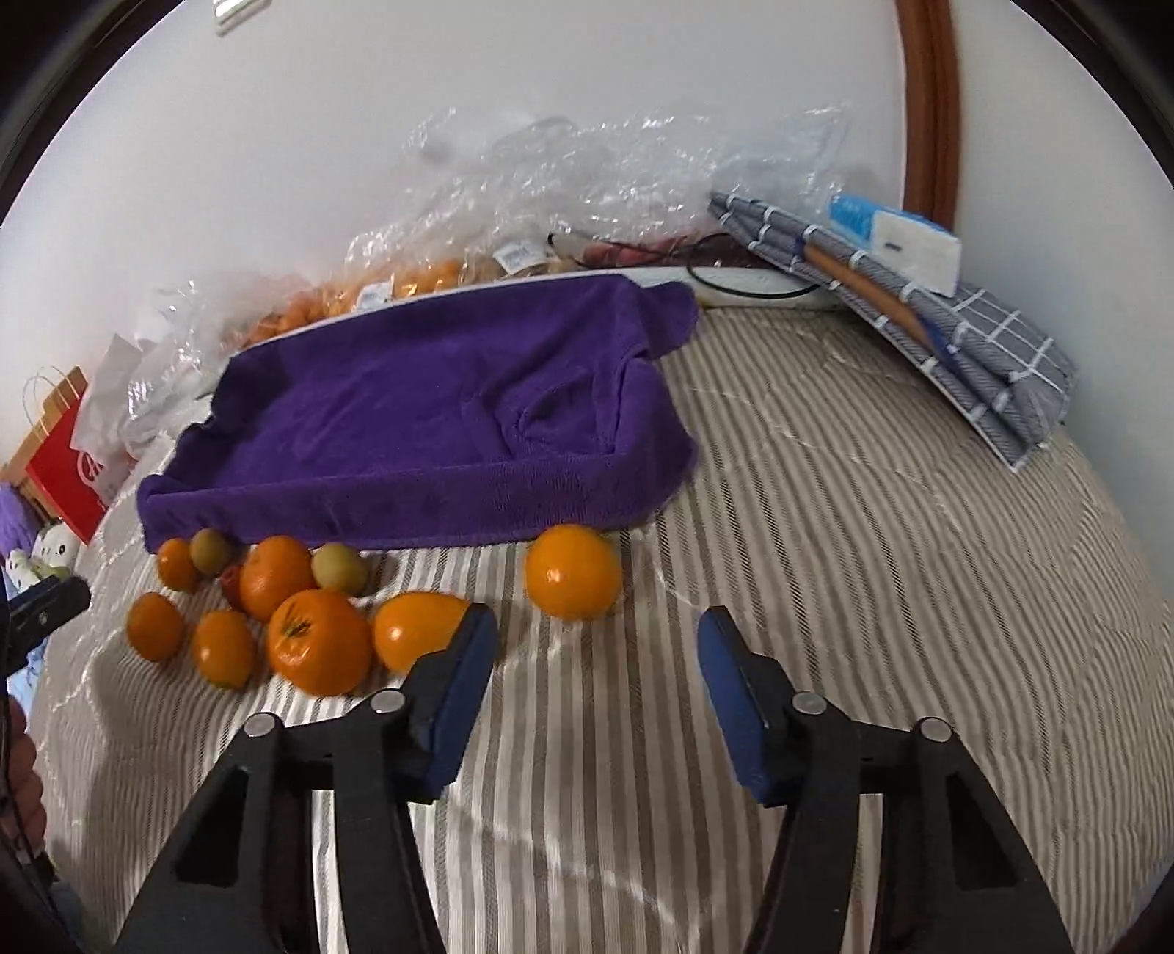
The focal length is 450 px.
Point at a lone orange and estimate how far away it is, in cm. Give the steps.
Position in the image: (572, 570)
Opposite edges: (523, 573), (622, 573)
Span in the image = 622 − 523 = 99 px
Real span ≈ 3.4 cm
Depth = focal length × real span / span in the image = 450 × 3.4 / 99 = 15.5 cm
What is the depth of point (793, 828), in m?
0.05
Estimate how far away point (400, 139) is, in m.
0.35
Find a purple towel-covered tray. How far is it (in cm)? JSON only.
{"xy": [439, 412], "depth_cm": 25.7}
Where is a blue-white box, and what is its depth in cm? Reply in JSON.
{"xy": [915, 252], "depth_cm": 25.8}
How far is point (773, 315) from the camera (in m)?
0.32
